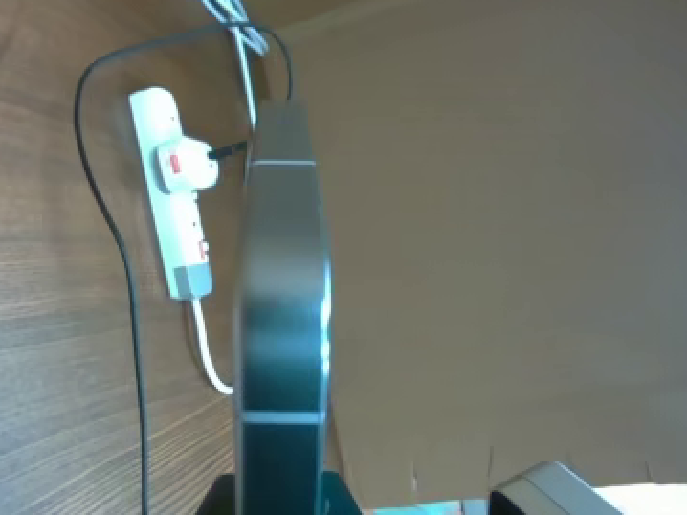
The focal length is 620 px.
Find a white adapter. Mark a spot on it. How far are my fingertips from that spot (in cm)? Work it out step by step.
Where the fingertips would meet: at (272, 506), depth: about 9.5 cm
White adapter: at (177, 163), depth: about 56.2 cm
Forward = object depth - fingertip depth = 56.2 - 9.5 = 46.7 cm
Right of the fingertips: about -9.1 cm
Down from the fingertips: about -14.5 cm
Distance = sqrt(forward^2 + right^2 + down^2) = sqrt(46.7^2 + (-9.1)^2 + (-14.5)^2) = 49.7 cm
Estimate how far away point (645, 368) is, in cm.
86.3
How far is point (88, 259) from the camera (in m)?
0.493
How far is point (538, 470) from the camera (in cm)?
18.6
